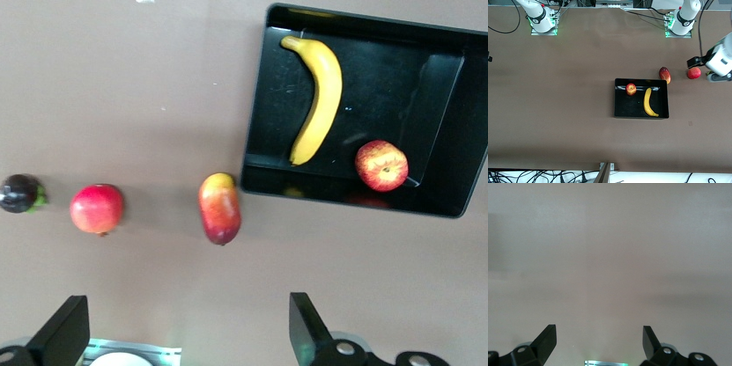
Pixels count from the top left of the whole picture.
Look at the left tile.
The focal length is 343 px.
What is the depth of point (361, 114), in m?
0.533
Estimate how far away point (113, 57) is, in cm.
51.3
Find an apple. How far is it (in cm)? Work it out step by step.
Position in the image: (380, 165)
Edges: (362, 146), (401, 184)
Size in the image = sqrt((401 - 362)^2 + (184 - 146)^2) = 54 px
Real size ≈ 7.8 cm
Depth = focal length * real size / size in the image = 343 * 7.8 / 54 = 49.5 cm
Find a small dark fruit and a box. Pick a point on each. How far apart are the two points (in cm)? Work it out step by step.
Small dark fruit: at (20, 194), depth ≈ 53.6 cm
Box: at (386, 73), depth ≈ 51.2 cm
Offset in the image plane ≈ 59.6 cm
Depth offset = 53.6 - 51.2 = 2.4 cm
Distance = sqrt(offset in the image plane^2 + depth offset^2) = sqrt(59.6^2 + 2.4^2) = 59.6 cm
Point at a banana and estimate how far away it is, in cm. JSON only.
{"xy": [316, 97], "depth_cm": 49.9}
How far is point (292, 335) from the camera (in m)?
0.143
